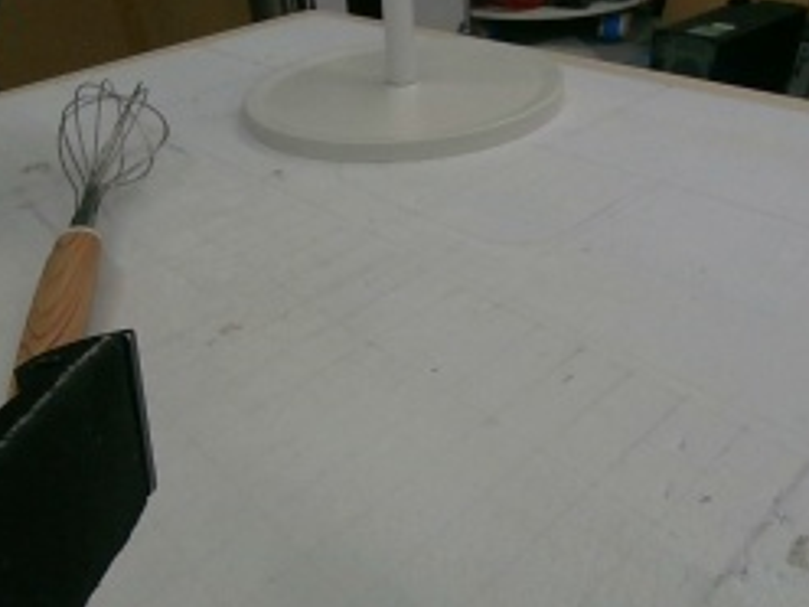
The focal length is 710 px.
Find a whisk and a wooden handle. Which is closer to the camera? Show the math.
Whisk: at (112, 128), depth: about 46.5 cm
Wooden handle: at (60, 314), depth: about 25.7 cm
Compare the depths: 25.7 < 46.5
Closer: wooden handle
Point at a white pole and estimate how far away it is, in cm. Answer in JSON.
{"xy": [406, 57], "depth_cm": 45.5}
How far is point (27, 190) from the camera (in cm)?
40.2
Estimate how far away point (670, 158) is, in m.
0.367
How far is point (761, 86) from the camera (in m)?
1.634
